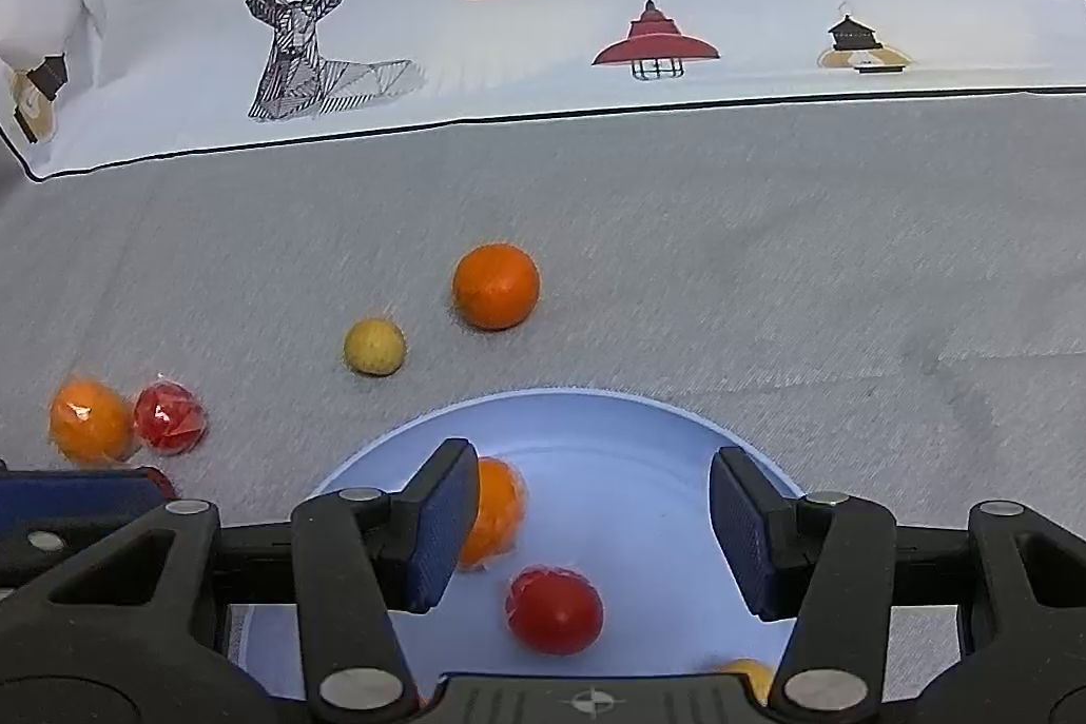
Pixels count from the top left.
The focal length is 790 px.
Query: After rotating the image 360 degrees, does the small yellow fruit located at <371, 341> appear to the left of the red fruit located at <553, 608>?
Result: yes
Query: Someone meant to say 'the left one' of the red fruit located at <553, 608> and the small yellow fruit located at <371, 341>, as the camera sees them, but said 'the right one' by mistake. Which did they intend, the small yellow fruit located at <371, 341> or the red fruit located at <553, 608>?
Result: the small yellow fruit
